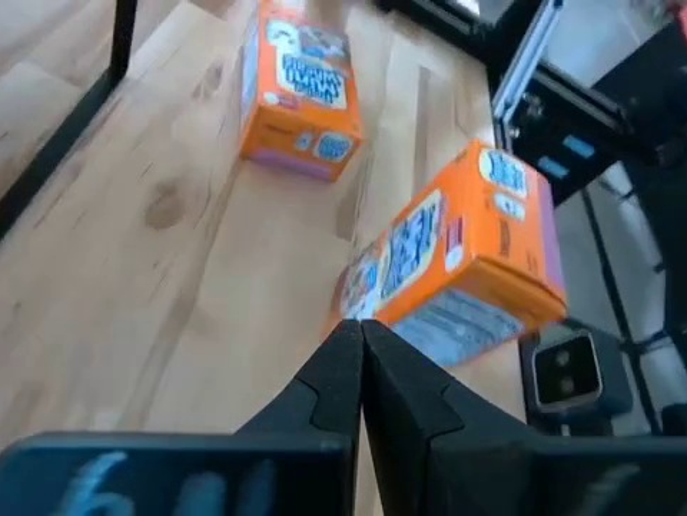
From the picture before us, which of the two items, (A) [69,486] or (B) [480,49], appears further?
(B) [480,49]

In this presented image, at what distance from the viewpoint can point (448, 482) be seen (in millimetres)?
54

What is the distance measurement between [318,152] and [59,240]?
15.8cm

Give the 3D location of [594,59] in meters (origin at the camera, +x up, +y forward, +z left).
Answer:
(1.416, 3.379, -1.789)

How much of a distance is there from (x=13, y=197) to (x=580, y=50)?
3958 millimetres

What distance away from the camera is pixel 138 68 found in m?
0.297

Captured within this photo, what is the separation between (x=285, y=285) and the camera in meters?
0.260

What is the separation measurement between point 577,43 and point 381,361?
4070mm

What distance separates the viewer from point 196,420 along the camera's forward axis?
0.200 m

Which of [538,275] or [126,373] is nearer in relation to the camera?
[538,275]

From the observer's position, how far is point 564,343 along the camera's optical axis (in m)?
0.294

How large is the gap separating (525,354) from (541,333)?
0.084 ft

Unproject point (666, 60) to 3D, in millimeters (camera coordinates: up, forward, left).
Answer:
(1173, 2837, -1921)

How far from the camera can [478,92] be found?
20.69 inches

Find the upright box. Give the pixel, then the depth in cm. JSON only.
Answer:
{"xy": [463, 258], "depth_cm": 15.7}

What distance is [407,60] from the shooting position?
48.7cm

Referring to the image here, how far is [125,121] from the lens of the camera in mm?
269

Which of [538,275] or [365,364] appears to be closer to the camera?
[365,364]
